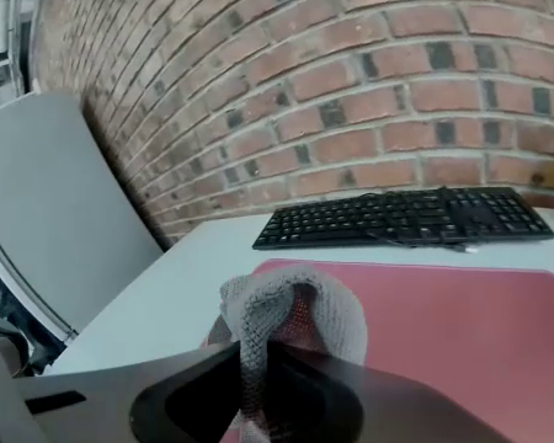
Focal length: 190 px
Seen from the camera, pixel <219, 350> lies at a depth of 0.077m.
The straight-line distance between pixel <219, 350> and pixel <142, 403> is 0.051m.
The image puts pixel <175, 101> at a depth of 0.386m.
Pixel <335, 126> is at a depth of 0.304m.
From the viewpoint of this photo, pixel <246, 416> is 0.073m away.
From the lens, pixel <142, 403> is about 0.029m away.
